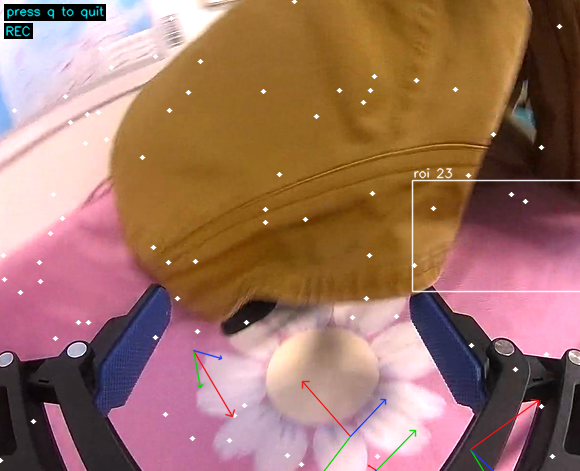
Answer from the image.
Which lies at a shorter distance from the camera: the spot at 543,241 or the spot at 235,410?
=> The spot at 235,410
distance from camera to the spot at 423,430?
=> 11.8 centimetres
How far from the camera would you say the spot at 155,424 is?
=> 14.1 centimetres
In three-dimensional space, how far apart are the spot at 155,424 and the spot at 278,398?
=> 7.8 centimetres
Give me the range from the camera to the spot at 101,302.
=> 22.3 centimetres
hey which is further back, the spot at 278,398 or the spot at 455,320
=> The spot at 278,398
